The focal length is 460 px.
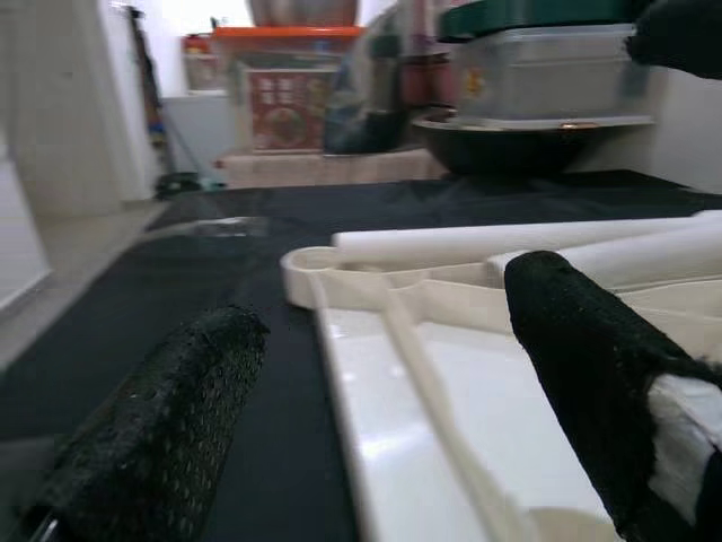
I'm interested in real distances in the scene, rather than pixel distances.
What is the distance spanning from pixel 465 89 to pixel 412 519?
2.875 feet

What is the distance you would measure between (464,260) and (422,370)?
0.426ft

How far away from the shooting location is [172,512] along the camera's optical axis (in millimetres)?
63

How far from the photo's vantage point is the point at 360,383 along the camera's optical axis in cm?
25.7

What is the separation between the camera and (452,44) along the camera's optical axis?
0.930 meters

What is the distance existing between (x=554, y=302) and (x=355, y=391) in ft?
0.585

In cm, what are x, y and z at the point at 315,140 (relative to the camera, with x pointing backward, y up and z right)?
(-111.3, 32.3, -13.0)

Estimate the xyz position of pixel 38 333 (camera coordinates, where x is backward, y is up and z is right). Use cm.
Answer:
(-35.6, -4.6, -25.7)

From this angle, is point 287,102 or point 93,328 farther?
point 287,102

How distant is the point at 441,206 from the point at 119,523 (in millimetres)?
614

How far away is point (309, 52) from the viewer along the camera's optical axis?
1046 millimetres

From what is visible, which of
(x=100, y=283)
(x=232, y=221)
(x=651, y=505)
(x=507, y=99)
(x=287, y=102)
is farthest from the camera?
(x=287, y=102)

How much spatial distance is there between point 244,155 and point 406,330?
35.94 inches

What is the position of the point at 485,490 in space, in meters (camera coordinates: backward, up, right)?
(-0.191, -0.089, 0.048)

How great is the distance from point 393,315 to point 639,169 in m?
0.714

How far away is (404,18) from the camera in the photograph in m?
1.084

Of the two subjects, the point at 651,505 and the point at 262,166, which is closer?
the point at 651,505

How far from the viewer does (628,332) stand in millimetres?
68

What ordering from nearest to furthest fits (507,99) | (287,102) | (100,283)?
(100,283) → (507,99) → (287,102)

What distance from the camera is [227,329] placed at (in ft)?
0.281

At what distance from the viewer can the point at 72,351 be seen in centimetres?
33.1

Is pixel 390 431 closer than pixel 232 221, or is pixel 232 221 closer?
pixel 390 431

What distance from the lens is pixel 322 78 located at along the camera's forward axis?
1.061m
